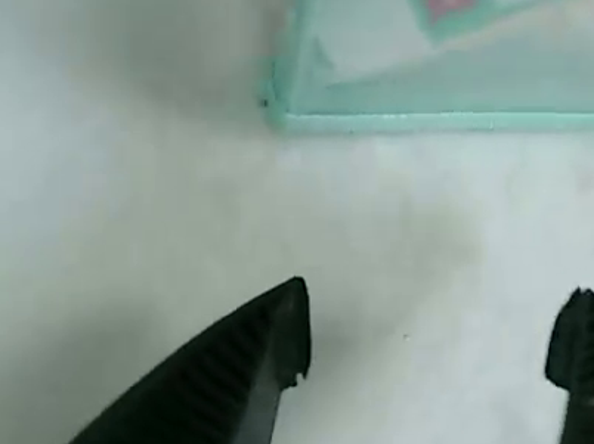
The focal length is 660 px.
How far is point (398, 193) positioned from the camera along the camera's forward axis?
0.636 feet

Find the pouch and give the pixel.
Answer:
[491, 73]

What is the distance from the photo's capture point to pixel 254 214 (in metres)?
0.183

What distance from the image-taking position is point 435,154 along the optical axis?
0.657ft

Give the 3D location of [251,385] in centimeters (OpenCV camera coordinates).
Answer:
(-0.7, 2.6, 10.7)

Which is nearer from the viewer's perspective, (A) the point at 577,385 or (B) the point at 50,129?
(A) the point at 577,385

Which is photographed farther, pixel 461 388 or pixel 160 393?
pixel 461 388

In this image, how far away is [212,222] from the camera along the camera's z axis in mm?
179

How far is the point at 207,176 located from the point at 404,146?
0.195 feet

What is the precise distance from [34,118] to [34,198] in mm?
22

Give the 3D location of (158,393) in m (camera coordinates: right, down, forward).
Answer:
(-0.021, 0.026, 0.104)

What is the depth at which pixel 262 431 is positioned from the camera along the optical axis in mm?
114

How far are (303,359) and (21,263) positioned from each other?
3.00 inches

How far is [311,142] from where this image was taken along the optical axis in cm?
19.3

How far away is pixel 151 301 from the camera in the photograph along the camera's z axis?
170 millimetres

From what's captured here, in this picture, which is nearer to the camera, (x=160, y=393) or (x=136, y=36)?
(x=160, y=393)

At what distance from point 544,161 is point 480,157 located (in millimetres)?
22

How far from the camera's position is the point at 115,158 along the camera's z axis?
0.179 m
